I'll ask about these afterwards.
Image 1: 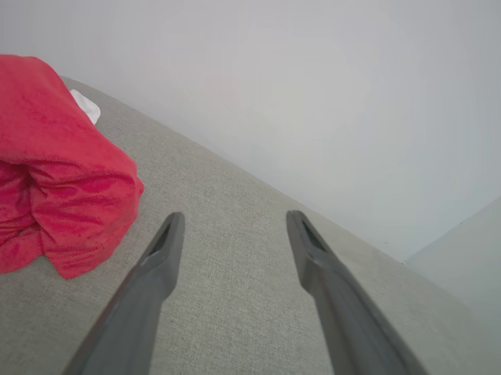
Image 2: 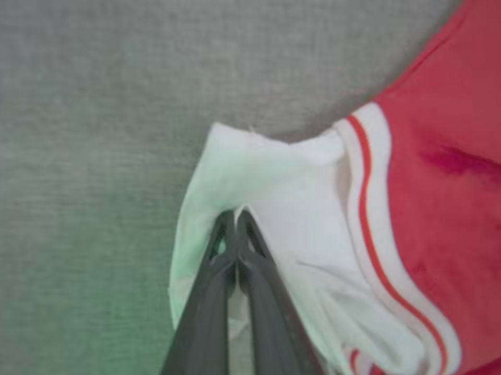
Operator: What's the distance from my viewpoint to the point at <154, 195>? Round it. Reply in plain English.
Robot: Roughly 11cm from the viewpoint.
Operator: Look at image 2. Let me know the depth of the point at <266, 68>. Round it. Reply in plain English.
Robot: Close to 12cm.
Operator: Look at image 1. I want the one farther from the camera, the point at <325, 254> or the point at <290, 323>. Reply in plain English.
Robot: Looks like the point at <290, 323>.
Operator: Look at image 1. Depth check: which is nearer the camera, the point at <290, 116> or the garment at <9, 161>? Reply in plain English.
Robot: The closer one is the garment at <9, 161>.
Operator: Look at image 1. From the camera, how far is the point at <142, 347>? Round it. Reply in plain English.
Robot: It's 7cm away.
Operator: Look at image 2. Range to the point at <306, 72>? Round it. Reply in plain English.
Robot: About 12cm from the camera.
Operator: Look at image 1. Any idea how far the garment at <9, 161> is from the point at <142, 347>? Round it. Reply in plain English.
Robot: Looks like 14cm.
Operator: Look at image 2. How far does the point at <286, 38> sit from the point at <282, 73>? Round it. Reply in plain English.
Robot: Around 2cm, point to point.
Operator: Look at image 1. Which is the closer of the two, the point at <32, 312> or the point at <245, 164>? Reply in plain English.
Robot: The point at <32, 312> is closer.
